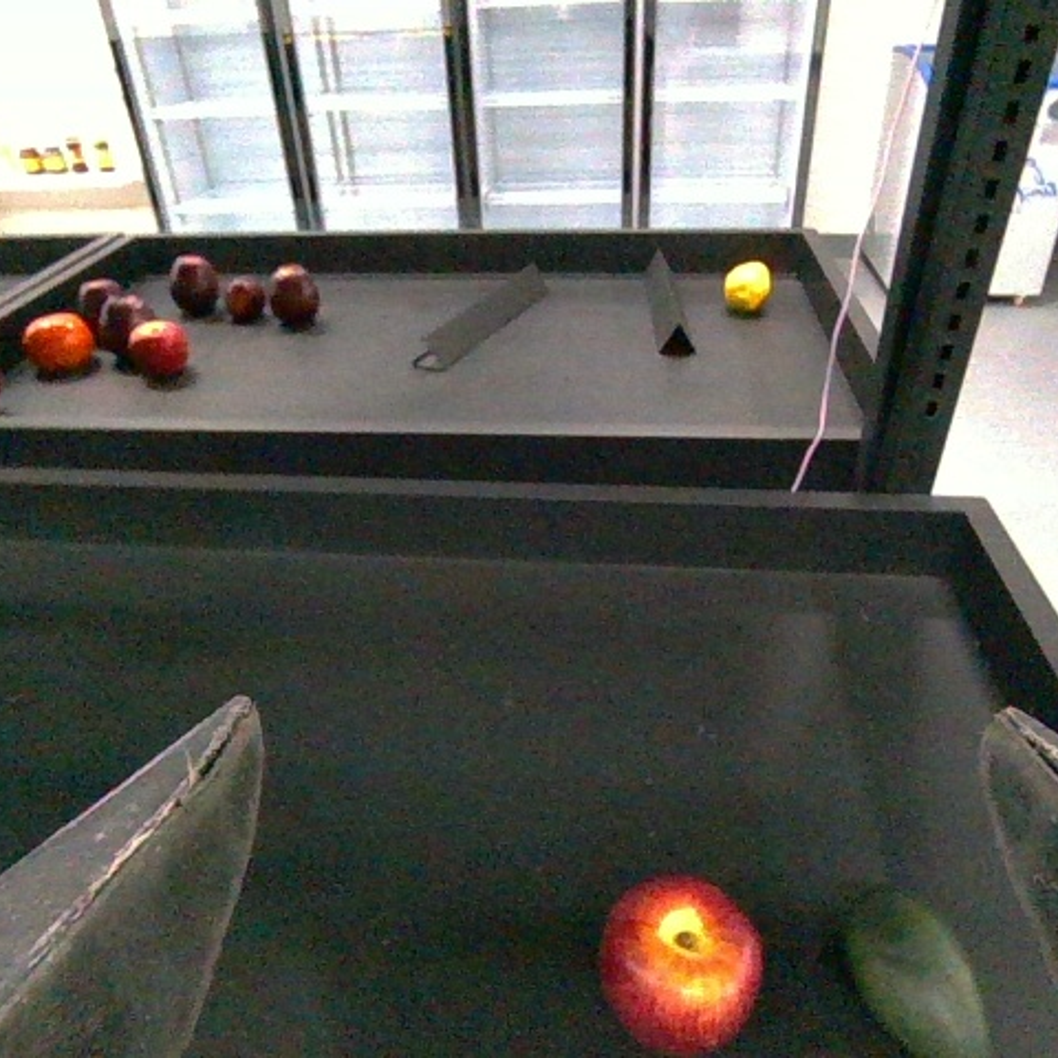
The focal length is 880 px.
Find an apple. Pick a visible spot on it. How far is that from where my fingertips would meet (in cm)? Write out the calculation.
Where the fingertips would meet: at (618, 737), depth ≈ 10.0 cm
Apple: at (679, 966), depth ≈ 41.8 cm
Ahead = object depth − fingertip depth = 41.8 − 10.0 = 31.8 cm
Right of the fingertips ≈ 5.5 cm
Down from the fingertips ≈ 18.2 cm
Straight-line distance = √(ahead² + right² + down²) = √(31.8² + 5.5² + 18.2²) = 37.1 cm
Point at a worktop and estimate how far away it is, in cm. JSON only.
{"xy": [505, 730], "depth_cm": 63.7}
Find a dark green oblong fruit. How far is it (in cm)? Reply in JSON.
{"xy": [911, 970], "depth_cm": 43.2}
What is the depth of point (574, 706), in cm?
65.6
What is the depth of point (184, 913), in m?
0.081
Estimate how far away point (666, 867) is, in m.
0.536
